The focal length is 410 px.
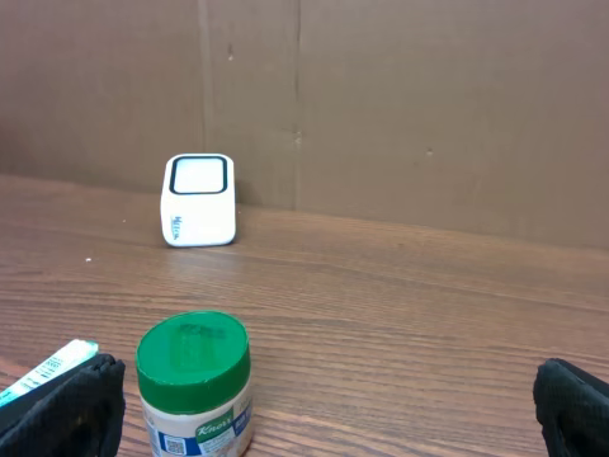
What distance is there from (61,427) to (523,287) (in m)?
0.50

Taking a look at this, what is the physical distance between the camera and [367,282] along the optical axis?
47.7 centimetres

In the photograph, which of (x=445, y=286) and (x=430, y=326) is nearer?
(x=430, y=326)

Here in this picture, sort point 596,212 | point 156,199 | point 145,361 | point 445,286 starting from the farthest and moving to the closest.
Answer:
1. point 156,199
2. point 596,212
3. point 445,286
4. point 145,361

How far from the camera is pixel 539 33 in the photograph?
1.573ft

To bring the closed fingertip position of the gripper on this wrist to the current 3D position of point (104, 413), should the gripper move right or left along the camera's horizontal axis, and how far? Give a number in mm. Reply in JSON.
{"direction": "left", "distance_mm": 51}

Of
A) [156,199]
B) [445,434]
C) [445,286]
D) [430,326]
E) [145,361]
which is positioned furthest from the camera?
[156,199]

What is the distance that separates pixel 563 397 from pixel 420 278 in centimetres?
41.6

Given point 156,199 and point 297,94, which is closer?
point 297,94

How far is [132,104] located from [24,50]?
0.629 feet

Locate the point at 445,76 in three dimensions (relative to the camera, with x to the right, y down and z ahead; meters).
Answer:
(0.188, -0.201, 0.528)

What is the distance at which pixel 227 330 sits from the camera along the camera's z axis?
26.8 cm

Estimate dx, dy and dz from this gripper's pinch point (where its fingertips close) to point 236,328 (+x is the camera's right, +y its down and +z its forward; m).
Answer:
(-0.051, 0.030, 0.175)

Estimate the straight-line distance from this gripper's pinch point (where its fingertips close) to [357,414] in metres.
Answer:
0.24

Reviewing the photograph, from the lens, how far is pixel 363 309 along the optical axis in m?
0.43

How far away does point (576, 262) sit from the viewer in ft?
1.74

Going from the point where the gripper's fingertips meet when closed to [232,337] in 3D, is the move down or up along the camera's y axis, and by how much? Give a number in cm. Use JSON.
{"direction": "down", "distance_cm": 3.3}

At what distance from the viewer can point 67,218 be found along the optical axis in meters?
0.61

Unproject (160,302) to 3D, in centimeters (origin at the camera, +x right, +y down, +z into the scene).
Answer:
(-14.6, 7.6, 43.6)

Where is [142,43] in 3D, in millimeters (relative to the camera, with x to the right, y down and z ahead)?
(-236, -272, 623)

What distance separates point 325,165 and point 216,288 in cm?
26.3

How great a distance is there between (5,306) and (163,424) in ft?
0.93

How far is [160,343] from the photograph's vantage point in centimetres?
25.6

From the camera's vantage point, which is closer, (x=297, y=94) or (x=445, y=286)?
(x=445, y=286)

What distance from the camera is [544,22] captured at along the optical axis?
47.3 centimetres

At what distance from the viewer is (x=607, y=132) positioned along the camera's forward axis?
19.71 inches

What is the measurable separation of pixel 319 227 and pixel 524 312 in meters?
0.30
